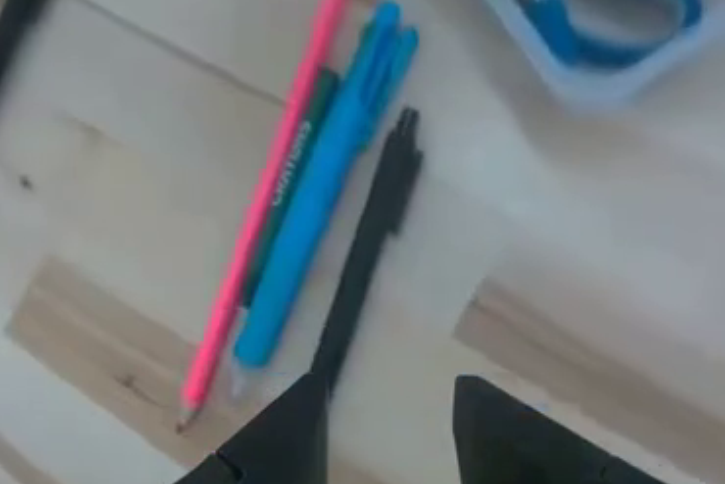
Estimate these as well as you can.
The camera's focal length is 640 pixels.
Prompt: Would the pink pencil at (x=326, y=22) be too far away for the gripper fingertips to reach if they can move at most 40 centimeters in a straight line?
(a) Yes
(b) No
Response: b

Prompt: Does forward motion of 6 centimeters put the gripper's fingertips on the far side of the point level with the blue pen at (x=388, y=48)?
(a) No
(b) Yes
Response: a

